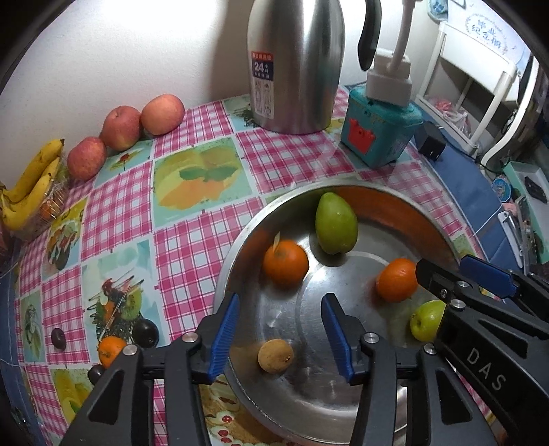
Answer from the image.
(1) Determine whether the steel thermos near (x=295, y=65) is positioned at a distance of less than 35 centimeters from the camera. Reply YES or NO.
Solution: YES.
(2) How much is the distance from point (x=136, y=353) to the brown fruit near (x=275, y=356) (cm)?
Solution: Approximately 10.0 centimeters.
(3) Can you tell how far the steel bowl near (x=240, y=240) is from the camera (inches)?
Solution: Approximately 6.3 inches.
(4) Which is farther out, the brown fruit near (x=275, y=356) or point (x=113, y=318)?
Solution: Point (x=113, y=318).
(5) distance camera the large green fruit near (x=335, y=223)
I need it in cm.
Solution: Approximately 16.6 centimeters.
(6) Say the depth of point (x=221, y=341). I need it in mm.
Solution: Approximately 80 millimeters.
